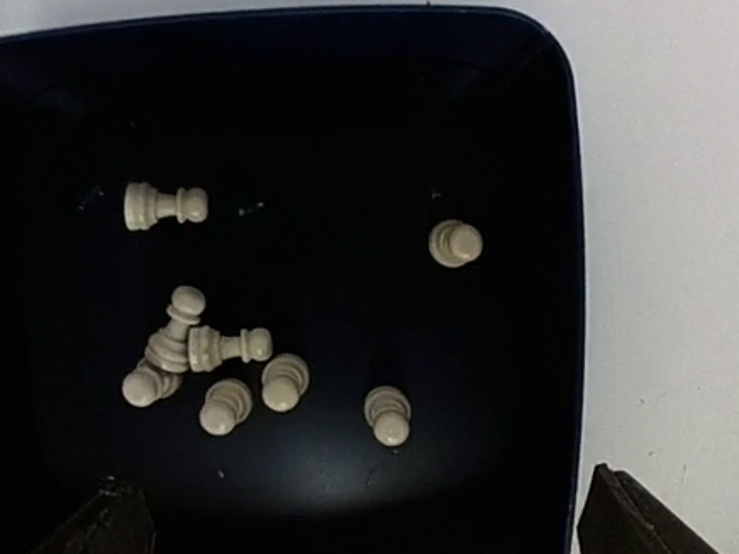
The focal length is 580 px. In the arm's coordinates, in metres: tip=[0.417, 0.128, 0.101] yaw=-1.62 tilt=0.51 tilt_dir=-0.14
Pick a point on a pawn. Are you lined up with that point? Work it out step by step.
Pawn: pixel (146, 204)
Where the gripper would land: (352, 385)
Error right in the picture ≈ -0.066 m
Error up in the picture ≈ 0.063 m
Picture right, in the arm's axes = (cos(yaw), sin(yaw)) = (cos(-1.62), sin(-1.62)) = (-0.049, -0.999)
Picture up, in the arm's axes = (-sin(yaw), cos(yaw)) = (0.999, -0.049)
Move = error right × picture right + error up × picture up = -0.066 × (-0.049, -0.999) + 0.063 × (0.999, -0.049) = (0.066, 0.063) m
Goal = tip + move = (0.417, 0.128) + (0.066, 0.063) = (0.483, 0.191) m
Length of the move = √(0.066² + 0.063²) = 0.091 m
Lined up (within 0.02 m)? 0.091 ≥ 0.02, so no
